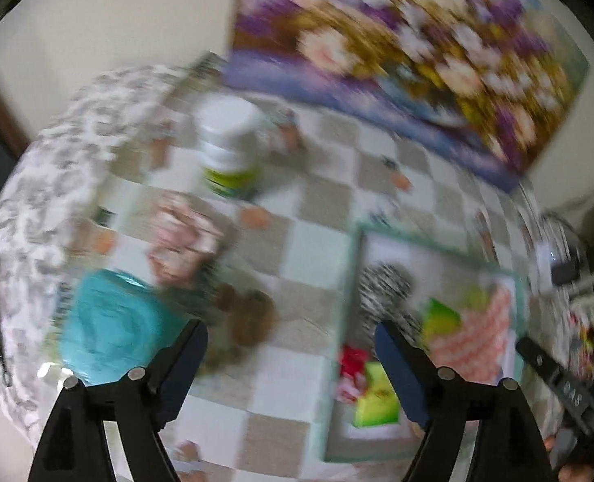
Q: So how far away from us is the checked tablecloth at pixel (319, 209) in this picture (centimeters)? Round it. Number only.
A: 28
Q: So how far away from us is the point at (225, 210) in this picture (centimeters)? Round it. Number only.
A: 26
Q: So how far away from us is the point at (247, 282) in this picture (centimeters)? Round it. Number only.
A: 23
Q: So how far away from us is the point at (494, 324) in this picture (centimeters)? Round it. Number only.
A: 20
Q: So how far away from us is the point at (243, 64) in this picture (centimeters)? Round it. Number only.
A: 32
